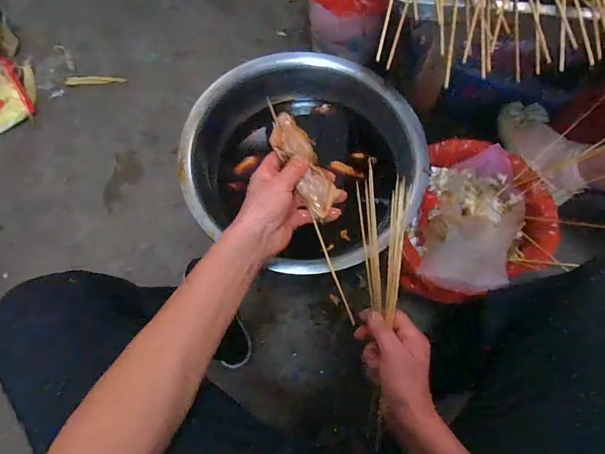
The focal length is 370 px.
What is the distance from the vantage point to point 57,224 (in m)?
0.883

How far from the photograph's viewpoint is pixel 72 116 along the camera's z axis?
96.6 cm

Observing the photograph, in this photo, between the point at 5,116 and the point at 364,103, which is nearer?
the point at 364,103

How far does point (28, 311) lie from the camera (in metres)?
0.337

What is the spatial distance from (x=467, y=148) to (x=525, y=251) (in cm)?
19.3

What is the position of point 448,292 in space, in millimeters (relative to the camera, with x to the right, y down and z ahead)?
(216, 97, 544)

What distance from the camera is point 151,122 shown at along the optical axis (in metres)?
1.019

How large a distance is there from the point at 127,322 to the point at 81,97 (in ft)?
2.687

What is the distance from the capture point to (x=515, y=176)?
60.6 centimetres

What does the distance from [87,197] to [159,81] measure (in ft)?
1.274

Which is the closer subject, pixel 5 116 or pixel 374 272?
pixel 374 272

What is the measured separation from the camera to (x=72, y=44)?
1.036 m

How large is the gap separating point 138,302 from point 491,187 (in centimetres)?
56.4

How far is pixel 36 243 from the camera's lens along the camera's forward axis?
86.6cm

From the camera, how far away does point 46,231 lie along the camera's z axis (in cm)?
87.4

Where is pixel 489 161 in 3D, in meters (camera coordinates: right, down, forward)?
(0.316, -0.112, 0.619)

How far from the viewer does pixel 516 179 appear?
60.6 cm

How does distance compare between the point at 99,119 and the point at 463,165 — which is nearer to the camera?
the point at 463,165

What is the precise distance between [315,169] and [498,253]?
0.318 meters

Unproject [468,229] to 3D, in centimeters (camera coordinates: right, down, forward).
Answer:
(26.5, 0.3, 58.4)

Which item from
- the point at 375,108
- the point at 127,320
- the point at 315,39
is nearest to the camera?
the point at 127,320

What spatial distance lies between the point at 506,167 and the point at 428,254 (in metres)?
0.199

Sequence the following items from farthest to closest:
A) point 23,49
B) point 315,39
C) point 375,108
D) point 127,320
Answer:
point 23,49, point 315,39, point 375,108, point 127,320
